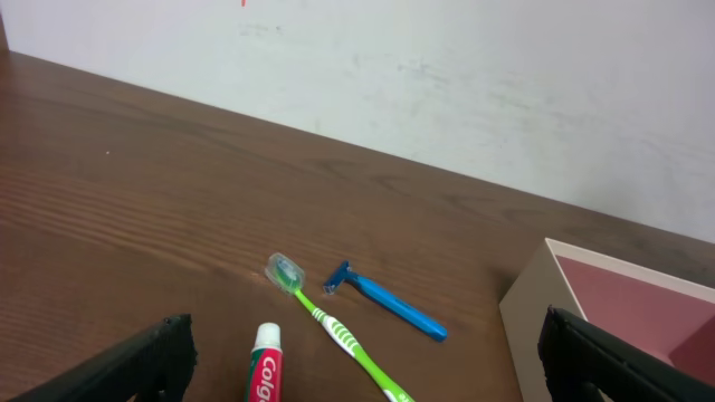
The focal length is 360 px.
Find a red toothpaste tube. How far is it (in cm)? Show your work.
Location: (266, 353)
Endpoints: (251, 361), (282, 364)
Span in pixels = sqrt((282 - 251)^2 + (364 - 361)^2) = 31 px
Physical span: about 2.0 cm
Distance = focal length * physical span / span in pixels = 360 * 2.0 / 31 = 23.2 cm
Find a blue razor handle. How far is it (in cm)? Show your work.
Location: (371, 289)
Endpoints: (348, 275), (445, 336)
Span in pixels = sqrt((445 - 348)^2 + (336 - 275)^2) = 115 px
Physical span: about 9.9 cm
Distance = focal length * physical span / span in pixels = 360 * 9.9 / 115 = 31.0 cm
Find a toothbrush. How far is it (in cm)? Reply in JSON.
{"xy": [284, 273], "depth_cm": 31.5}
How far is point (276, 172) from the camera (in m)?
0.48
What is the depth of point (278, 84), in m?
0.57
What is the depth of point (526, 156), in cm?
61.5
